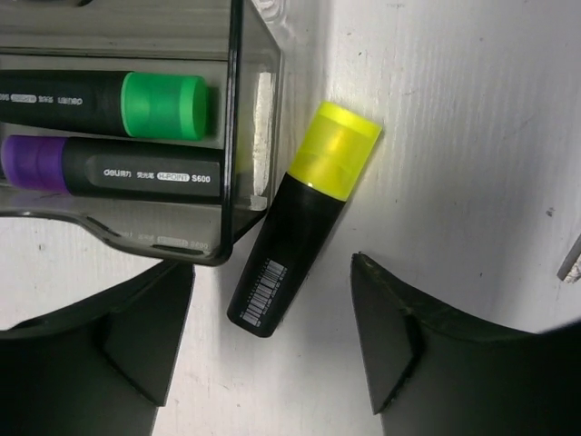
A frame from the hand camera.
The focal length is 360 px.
How far ahead, along the approach direction, is the yellow highlighter at (x=304, y=218) from the gripper fingers? A rough figure will do.
1 cm
Looking at the image, how far left or right of the fingertips is the green highlighter at (x=118, y=104)? A rough figure will do.
Left 6 cm
Left or right of the claw is the yellow highlighter at (x=304, y=218)?
Right
What forward distance along the approach axis separates the fingertips from the green highlighter at (x=118, y=104)? A rough figure will do.
5 cm
Does the dark grey bin at (x=231, y=136) lie closer than 10 cm to the tips of the claw?
Yes
